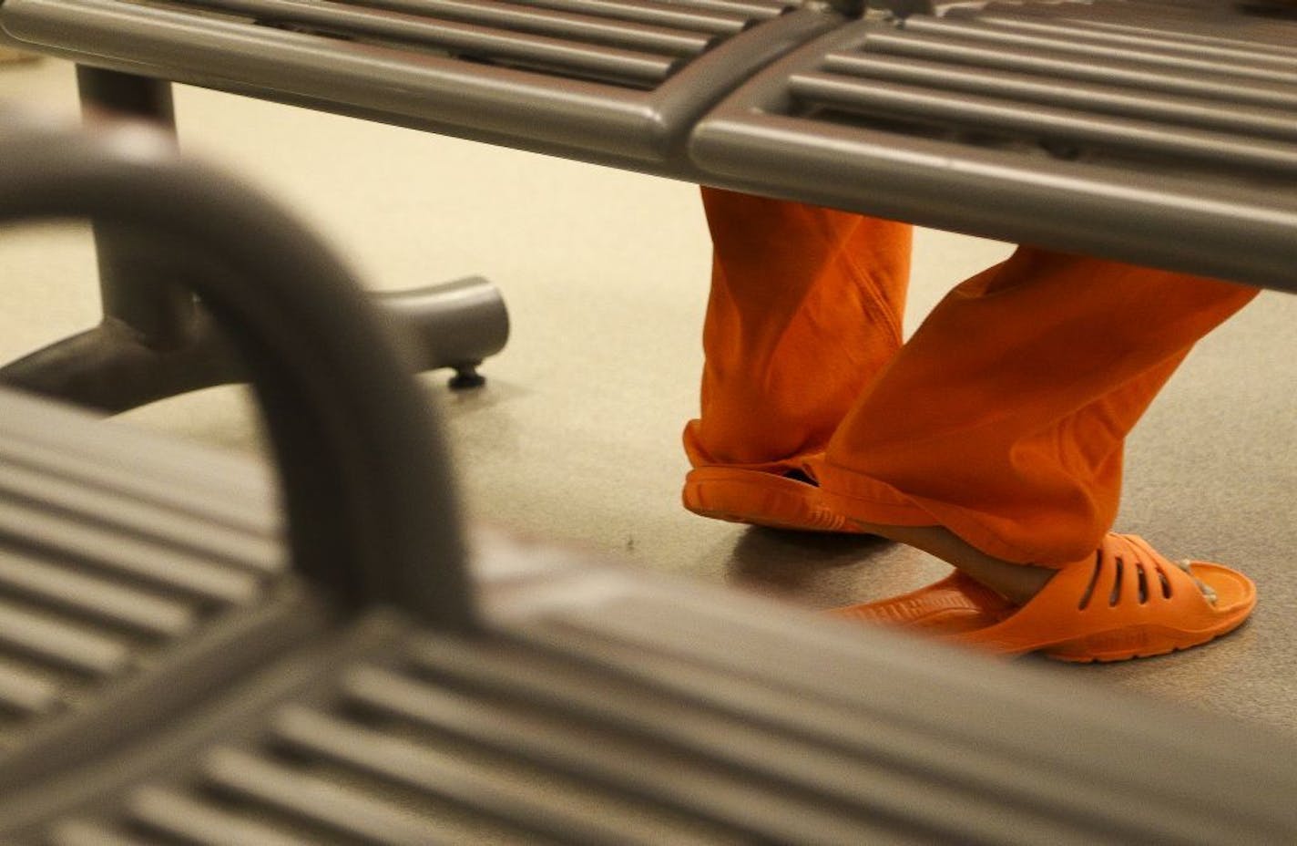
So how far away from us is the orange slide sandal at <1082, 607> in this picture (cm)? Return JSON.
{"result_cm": 159}
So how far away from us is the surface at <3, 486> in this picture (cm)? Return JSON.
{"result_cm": 104}
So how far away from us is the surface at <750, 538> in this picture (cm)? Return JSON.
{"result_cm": 178}
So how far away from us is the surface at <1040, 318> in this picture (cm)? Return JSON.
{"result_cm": 148}
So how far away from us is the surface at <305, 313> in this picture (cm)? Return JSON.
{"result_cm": 93}
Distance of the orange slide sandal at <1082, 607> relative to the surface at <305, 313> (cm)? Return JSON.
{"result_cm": 79}
